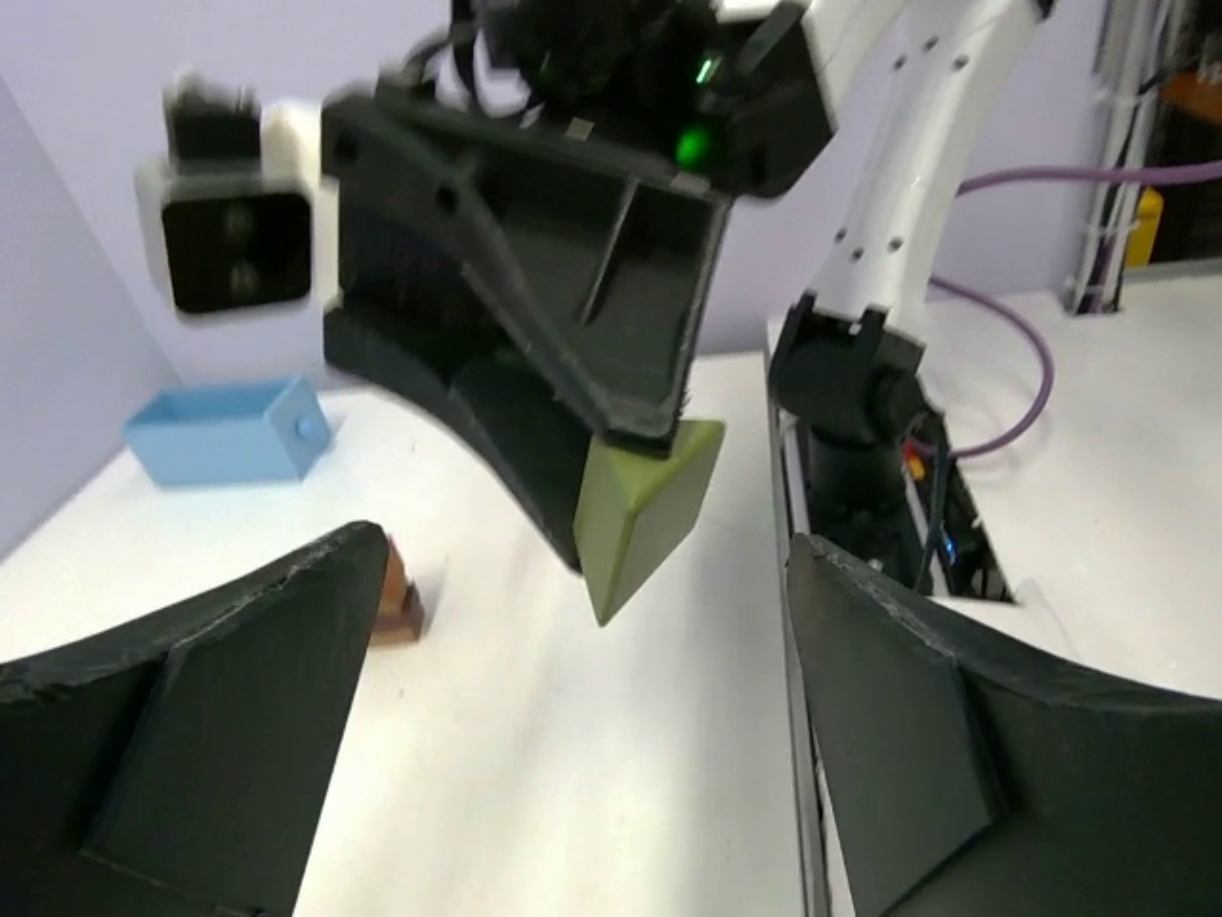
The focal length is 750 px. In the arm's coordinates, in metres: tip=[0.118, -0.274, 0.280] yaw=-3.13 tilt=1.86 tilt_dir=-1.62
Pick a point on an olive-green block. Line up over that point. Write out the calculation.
Olive-green block: pixel (638, 505)
Spot straight below the gripper: (580, 549)
Error right in the image ≈ 0.015 m
Error up in the image ≈ -0.012 m, ignoring height (the point only appears above the landing spot because of the viewpoint)
Image right, in the arm's axes = (cos(yaw), sin(yaw)) = (cos(-3.13), sin(-3.13)) = (-1.000, -0.012)
Image up, in the arm's axes = (-sin(yaw), cos(yaw)) = (0.012, -1.000)
Move = error right * image right + error up * image up = 0.015 * (-1.000, -0.012) + (-0.012) * (0.012, -1.000) = (-0.015, 0.012) m
Goal = tip + move = (0.118, -0.274) + (-0.015, 0.012) = (0.103, -0.262) m
Distance to move = sqrt((-0.015)^2 + 0.012^2) = 0.019 m
Lined up already (within 0.02 m)? 0.019 < 0.02, so yes
